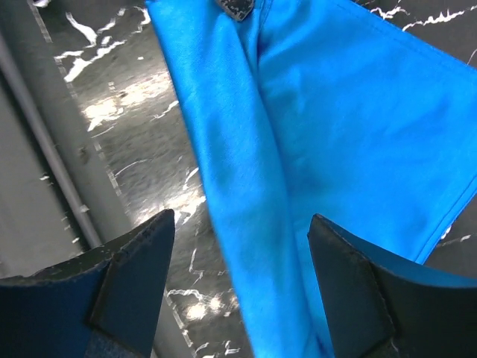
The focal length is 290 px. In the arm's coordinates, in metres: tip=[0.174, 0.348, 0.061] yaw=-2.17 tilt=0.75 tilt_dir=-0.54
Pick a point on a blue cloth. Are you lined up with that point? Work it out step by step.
Blue cloth: at (318, 110)
Going straight down, the gripper lands at: (241, 209)
Error right in the image ≈ 0.049 m
Error up in the image ≈ 0.060 m
Image right, in the arm's axes = (cos(yaw), sin(yaw)) = (cos(-2.17), sin(-2.17)) = (-0.564, -0.826)
Image up, in the arm's axes = (-sin(yaw), cos(yaw)) = (0.826, -0.564)
Move = error right · image right + error up · image up = 0.049 · (-0.564, -0.826) + 0.060 · (0.826, -0.564) = (0.022, -0.074) m
New position = tip + move = (0.174, 0.348) + (0.022, -0.074) = (0.196, 0.274) m
Length of the move = √(0.022² + (-0.074)²) = 0.077 m
Lined up (within 0.02 m)? 0.077 ≥ 0.02, so no
